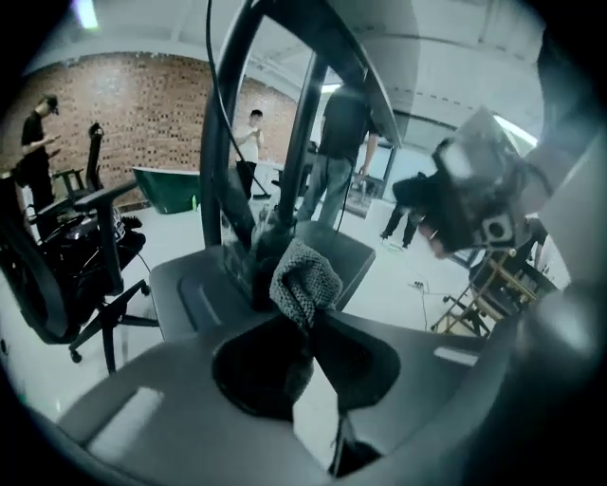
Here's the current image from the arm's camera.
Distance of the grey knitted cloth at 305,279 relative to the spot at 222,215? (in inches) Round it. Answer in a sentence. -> The segment joining the spot at 222,215 and the grey knitted cloth at 305,279 has a length of 5 inches.
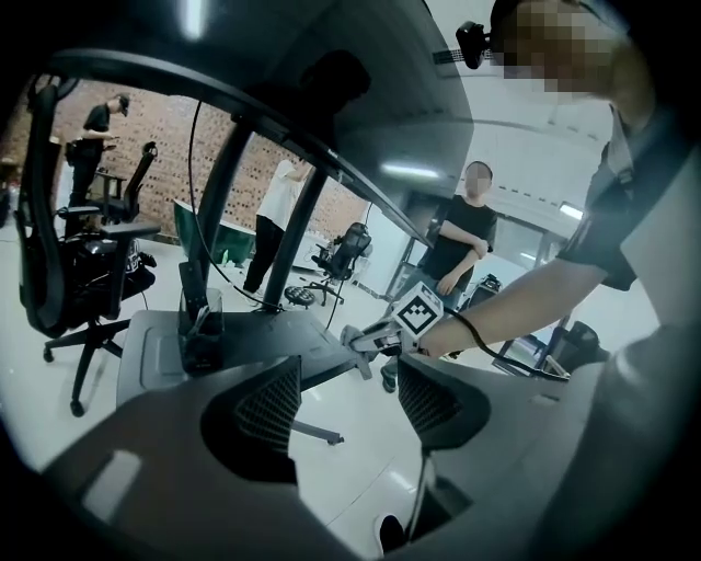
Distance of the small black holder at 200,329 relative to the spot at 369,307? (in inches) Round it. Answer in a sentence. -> The segment joining the spot at 369,307 and the small black holder at 200,329 has a length of 110 inches.
